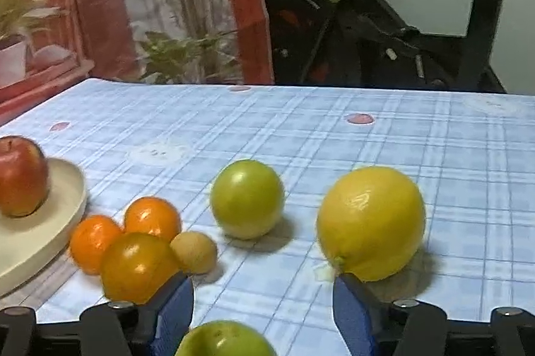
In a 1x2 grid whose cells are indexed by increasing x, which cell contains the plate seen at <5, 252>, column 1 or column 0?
column 0
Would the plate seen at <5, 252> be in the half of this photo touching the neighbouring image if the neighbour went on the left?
yes
